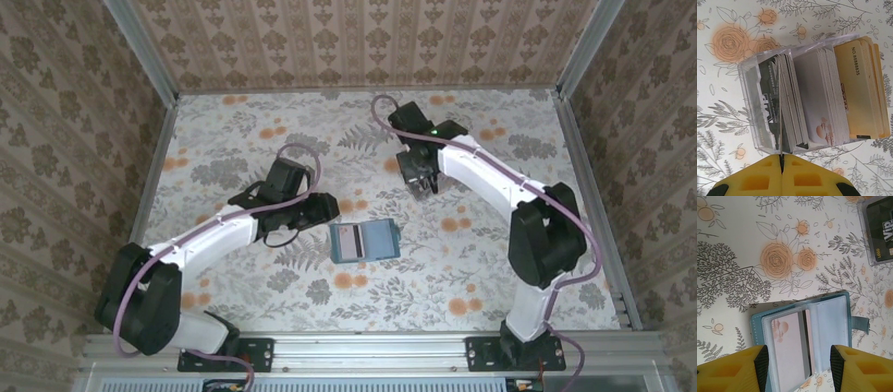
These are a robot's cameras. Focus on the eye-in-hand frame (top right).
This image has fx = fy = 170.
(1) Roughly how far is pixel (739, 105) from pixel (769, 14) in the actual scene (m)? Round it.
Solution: Around 0.12 m.
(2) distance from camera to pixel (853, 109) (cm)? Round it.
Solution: Around 17 cm.
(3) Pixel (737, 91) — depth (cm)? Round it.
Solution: Around 20 cm.
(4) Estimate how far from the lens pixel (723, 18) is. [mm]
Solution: Around 195 mm.
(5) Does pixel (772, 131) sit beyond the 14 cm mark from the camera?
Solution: Yes.
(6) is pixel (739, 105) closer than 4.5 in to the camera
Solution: No.
